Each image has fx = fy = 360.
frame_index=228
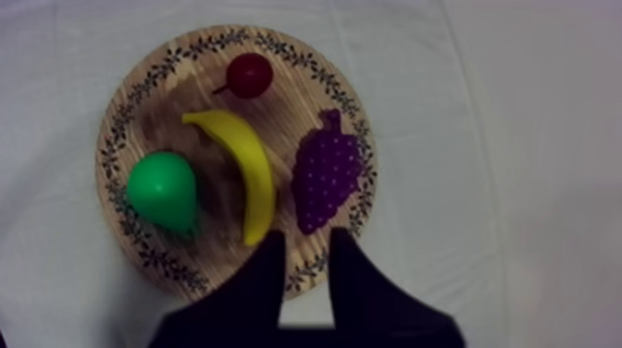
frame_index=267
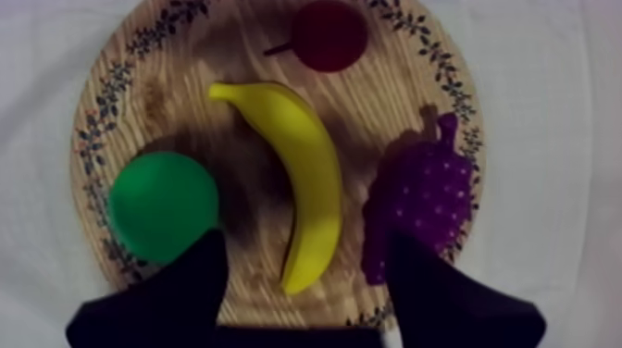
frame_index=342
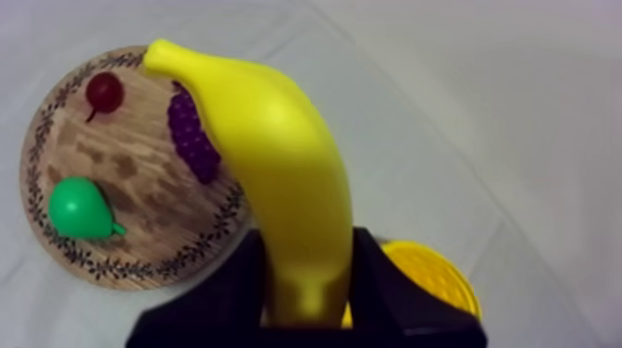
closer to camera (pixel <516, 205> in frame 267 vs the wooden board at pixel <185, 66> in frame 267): the wooden board at pixel <185, 66> in frame 267
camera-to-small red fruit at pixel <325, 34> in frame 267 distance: 20.1 cm
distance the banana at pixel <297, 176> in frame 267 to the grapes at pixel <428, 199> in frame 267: 8.3 cm
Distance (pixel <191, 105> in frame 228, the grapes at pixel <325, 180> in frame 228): 15.9 cm
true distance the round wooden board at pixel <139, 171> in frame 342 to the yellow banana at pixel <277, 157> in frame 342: 34.7 cm
